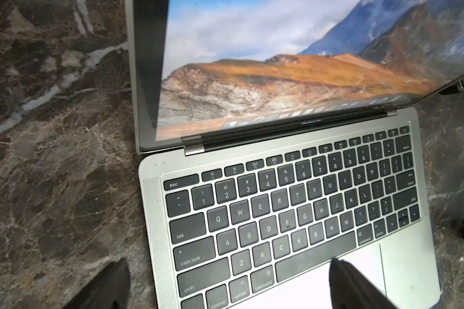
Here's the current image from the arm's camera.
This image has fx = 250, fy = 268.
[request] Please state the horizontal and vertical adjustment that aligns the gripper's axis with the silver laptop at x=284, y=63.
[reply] right by 2.8 centimeters; up by 6.1 centimeters
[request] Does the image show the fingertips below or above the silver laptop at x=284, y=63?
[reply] below
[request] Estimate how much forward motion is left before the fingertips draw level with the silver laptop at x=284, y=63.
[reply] approx. 6.2 centimeters
